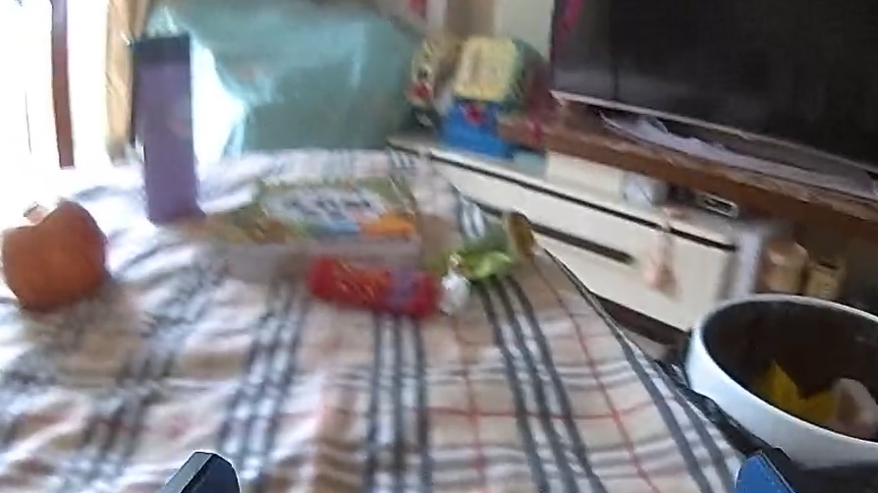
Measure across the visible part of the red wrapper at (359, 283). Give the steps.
Physical size ≈ 9.9 cm
Opposite edges: (306, 275), (440, 297)
Apparent size = sqrt((440 - 306)^2 + (297 - 275)^2) = 136 px
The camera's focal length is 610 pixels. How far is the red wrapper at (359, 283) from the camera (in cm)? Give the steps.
Distance from the camera = focal length * physical size / apparent size = 610 * 9.9 / 136 = 44.4 cm
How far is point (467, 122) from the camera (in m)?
1.76
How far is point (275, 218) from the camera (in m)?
0.50
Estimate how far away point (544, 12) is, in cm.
182.7
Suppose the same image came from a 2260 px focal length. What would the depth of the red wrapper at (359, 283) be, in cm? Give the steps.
Distance from the camera = focal length * physical size / apparent size = 2260 * 9.9 / 136 = 164.5 cm
